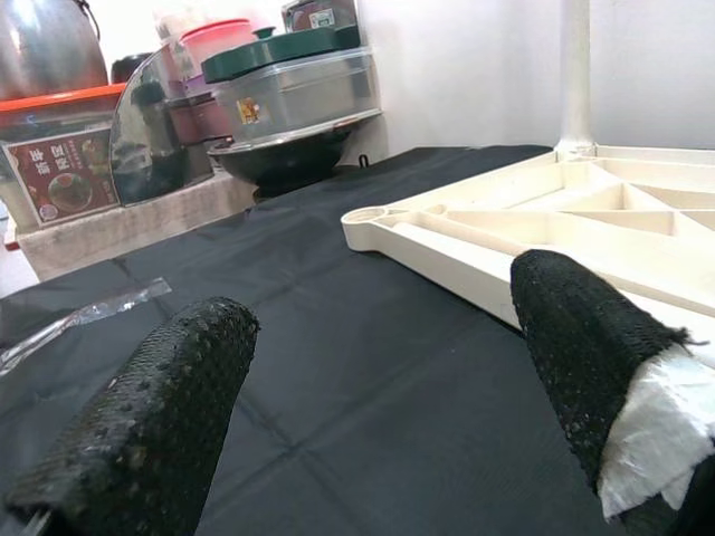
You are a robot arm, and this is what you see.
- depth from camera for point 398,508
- Estimated at 0.203 m.
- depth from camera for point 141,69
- Estimated at 1.129 m.
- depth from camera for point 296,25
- Estimated at 1.159 m.
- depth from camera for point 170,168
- Estimated at 1.193 m.
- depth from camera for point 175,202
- Estimated at 1.171 m.
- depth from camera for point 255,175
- Estimated at 1.013 m.
